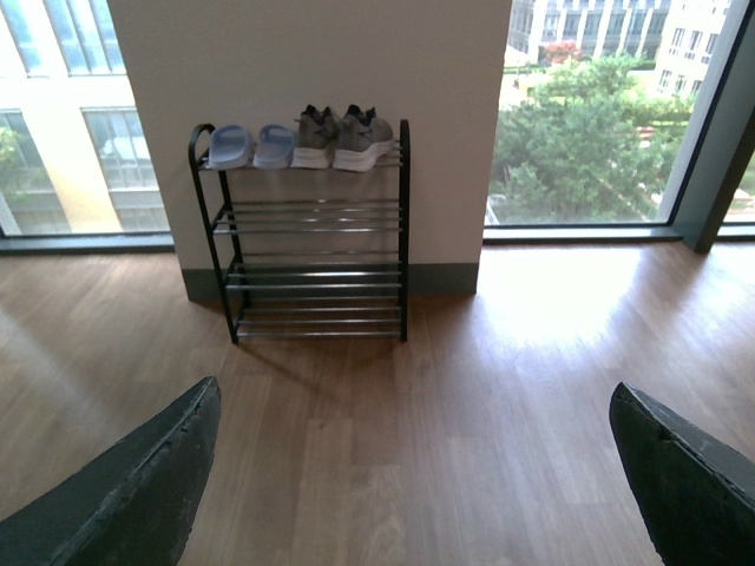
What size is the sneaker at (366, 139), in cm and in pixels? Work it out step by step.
Actual span ≈ 14.8 cm
Edge pixels: (360, 171), (373, 108)
Apparent span = sqrt((373 - 360)^2 + (171 - 108)^2) = 64 px
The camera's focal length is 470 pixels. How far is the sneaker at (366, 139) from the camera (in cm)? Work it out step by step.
Depth = focal length * actual span / apparent span = 470 * 14.8 / 64 = 108.7 cm
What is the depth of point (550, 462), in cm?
96.4
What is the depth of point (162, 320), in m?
1.378
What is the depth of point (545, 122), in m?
1.564
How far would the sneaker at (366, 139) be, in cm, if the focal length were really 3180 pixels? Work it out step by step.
Depth = focal length * actual span / apparent span = 3180 * 14.8 / 64 = 735.4 cm
